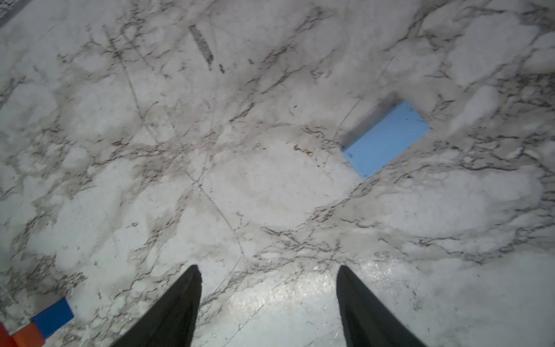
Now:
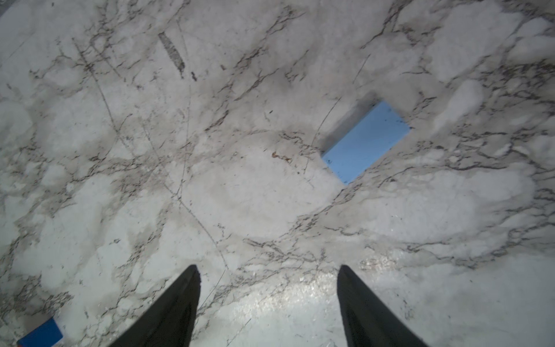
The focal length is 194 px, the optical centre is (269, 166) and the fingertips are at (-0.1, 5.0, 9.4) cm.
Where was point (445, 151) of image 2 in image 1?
[460, 152]
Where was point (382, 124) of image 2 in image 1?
[403, 123]
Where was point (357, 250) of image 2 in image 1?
[371, 242]
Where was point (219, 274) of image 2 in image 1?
[234, 260]
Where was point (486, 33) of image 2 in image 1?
[504, 43]
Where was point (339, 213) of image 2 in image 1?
[356, 206]
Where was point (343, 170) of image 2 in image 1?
[363, 164]
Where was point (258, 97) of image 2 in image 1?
[284, 92]
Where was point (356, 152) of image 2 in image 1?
[377, 148]
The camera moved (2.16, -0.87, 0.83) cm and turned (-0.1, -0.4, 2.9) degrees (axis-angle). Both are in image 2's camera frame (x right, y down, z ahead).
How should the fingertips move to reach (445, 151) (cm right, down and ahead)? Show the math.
Match in image 1: (460, 152)
Lens distortion: small
With the camera's turn undone = (460, 152) rotated by (0.1, 0.4, -2.9) degrees = (462, 142)
Parallax in x = 462 - 445 = 17 px
Pixels from centre = 462 - 269 = 193 px
Depth = (focal length * move right - pixels from centre * move ahead) / parallax = (194 * 2.16 - 193 * 0.83) / 17 = (419.04 - 160.19) / 17 = 258.85 / 17 = 15.2 cm
Right of the camera = (x - centre x) * depth / focal length = (445 - 269) * 15.2 / 194 = 13.8 cm
Down from the camera = (y - centre y) * depth / focal length = (151 - 166) * 15.2 / 194 = -1.2 cm
Offset = (right, down, depth) - fingertips = (13.8, -1.2, 15.2) - (-0.1, 5.0, 9.4) = (13.9, -6.2, 5.8) cm
Between the fingers? no
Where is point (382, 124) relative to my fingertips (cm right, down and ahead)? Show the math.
Match in image 1: (403, 123)
Lens distortion: small
With the camera's turn undone = (403, 123) rotated by (0.1, 0.4, -2.9) degrees = (403, 116)
Parallax in x = 403 - 382 = 21 px
Pixels from centre = 403 - 269 = 134 px
Depth = (focal length * move right - pixels from centre * move ahead) / parallax = (194 * 2.16 - 134 * 0.83) / 21 = (419.04 - 111.22) / 21 = 307.82 / 21 = 14.7 cm
Right of the camera: about 8.6 cm
Down from the camera: about -3.0 cm
Offset = (right, down, depth) - fingertips = (8.6, -3.0, 14.7) - (-0.1, 5.0, 9.4) = (8.7, -8.0, 5.3) cm
Between the fingers? no
